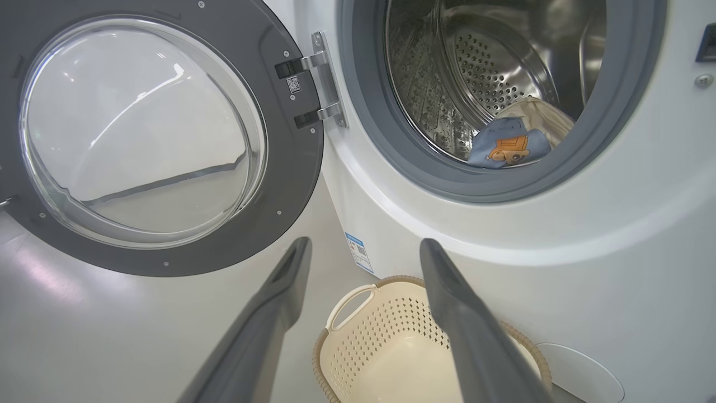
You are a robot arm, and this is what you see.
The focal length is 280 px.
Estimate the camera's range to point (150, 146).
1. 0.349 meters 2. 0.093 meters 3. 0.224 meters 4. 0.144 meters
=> 1
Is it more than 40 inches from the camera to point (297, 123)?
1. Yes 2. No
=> 2
